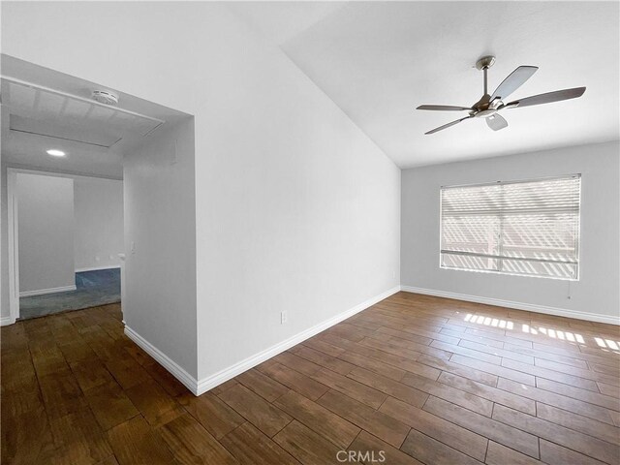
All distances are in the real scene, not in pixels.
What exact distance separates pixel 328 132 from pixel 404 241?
2.84m

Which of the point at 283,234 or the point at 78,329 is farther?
the point at 78,329

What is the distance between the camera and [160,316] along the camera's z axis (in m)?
2.35

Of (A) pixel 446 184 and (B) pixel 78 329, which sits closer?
(B) pixel 78 329

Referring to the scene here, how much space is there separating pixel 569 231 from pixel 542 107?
1.92m

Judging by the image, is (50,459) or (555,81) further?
(555,81)

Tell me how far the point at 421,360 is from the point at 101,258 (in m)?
9.19

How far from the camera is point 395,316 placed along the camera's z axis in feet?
11.7

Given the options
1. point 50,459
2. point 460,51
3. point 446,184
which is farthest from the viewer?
point 446,184

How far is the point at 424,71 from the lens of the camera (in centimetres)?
249

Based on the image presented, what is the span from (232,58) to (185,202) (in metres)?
1.28

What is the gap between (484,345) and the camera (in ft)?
8.93

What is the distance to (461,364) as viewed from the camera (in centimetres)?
233

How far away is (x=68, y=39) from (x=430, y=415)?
3.17 meters

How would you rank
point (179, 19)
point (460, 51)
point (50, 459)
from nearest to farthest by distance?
1. point (50, 459)
2. point (179, 19)
3. point (460, 51)

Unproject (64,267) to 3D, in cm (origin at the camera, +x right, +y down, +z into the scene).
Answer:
(-477, 69, 487)

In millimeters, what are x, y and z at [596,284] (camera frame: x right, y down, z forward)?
(3855, 698, 3379)

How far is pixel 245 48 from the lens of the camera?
7.24 ft

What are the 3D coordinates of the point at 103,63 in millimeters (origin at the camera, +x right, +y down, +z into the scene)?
(-1231, -1006, 1493)

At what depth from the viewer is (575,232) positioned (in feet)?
11.5

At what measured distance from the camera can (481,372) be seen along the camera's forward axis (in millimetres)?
2211

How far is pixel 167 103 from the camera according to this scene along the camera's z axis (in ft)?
5.76

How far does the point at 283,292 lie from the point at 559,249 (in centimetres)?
403
